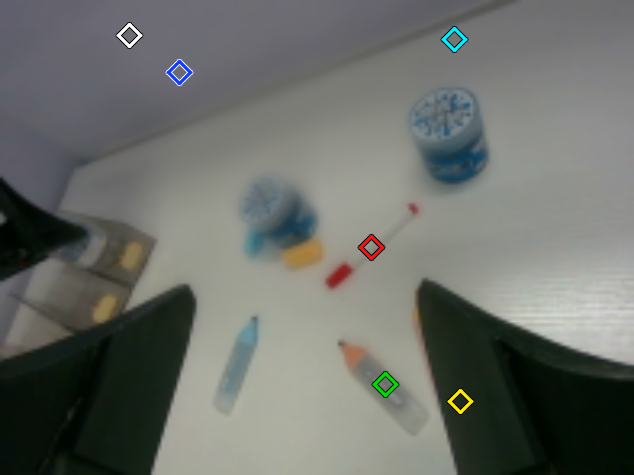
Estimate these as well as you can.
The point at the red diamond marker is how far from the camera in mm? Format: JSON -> {"value_mm": 408}
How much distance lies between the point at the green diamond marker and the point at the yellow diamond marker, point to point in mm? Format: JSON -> {"value_mm": 253}
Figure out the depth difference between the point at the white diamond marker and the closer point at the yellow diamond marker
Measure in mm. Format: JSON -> {"value_mm": 493}
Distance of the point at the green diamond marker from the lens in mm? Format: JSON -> {"value_mm": 342}
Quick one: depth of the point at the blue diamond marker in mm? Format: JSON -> {"value_mm": 659}
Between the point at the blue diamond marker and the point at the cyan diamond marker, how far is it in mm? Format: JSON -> {"value_mm": 445}
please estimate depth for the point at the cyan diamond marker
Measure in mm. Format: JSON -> {"value_mm": 485}
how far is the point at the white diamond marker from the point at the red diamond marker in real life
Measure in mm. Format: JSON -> {"value_mm": 511}
